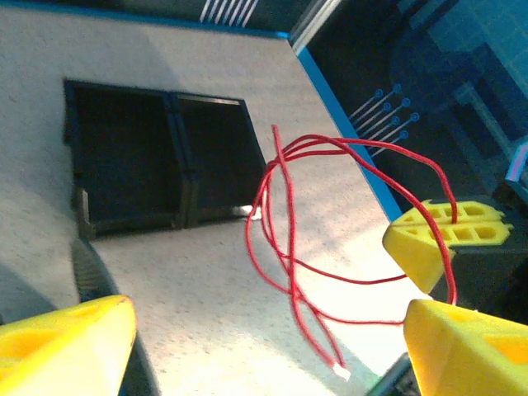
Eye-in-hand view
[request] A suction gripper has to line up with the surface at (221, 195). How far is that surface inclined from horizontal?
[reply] 1°
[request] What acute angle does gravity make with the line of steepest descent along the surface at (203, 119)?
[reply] 0°
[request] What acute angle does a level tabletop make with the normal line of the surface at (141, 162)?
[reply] 88°
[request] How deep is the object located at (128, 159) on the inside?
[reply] 3 in
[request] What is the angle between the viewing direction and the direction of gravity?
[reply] 41°
